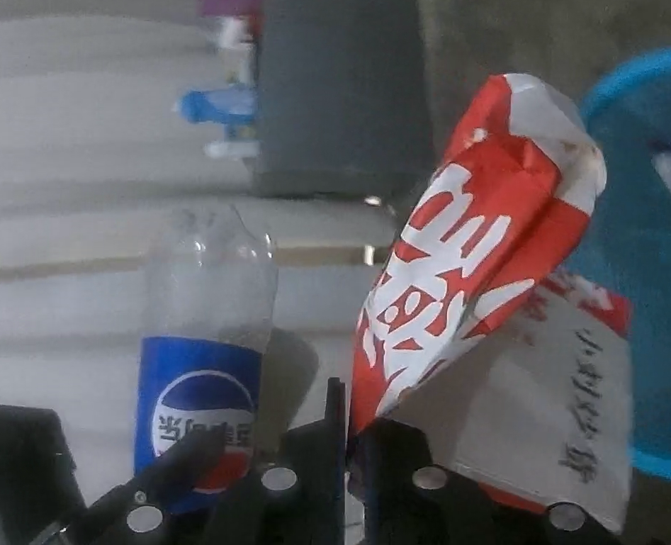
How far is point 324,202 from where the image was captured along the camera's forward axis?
1.234 metres

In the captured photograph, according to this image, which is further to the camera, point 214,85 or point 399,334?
point 214,85

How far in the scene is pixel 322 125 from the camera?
92.6 cm

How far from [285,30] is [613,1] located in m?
0.746

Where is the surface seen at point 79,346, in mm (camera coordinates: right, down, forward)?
(-812, 228, 1182)

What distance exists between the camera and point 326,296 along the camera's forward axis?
1304mm

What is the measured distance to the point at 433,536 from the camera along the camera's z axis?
63 mm

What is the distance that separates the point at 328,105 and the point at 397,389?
92.8 cm

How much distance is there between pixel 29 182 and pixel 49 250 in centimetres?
22.2

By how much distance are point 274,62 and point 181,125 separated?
1.350ft

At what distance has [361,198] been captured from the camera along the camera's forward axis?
3.939 feet

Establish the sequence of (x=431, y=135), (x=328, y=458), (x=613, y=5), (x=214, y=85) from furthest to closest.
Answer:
(x=214, y=85) → (x=431, y=135) → (x=613, y=5) → (x=328, y=458)

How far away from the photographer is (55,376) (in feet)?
3.846

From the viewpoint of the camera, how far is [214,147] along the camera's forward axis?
2.946ft

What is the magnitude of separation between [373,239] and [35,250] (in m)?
1.028

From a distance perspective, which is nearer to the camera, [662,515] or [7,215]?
[662,515]

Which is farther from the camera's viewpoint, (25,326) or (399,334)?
(25,326)

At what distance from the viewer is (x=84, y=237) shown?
1.102 metres

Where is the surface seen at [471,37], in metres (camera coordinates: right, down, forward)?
(0.251, -0.444, 0.703)

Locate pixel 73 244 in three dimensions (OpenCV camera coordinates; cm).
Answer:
(-76.6, -8.4, 109.9)

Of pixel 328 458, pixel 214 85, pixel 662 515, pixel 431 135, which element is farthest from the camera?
pixel 214 85

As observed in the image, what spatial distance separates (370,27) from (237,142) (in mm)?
441

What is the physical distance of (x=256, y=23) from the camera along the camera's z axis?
0.912 m
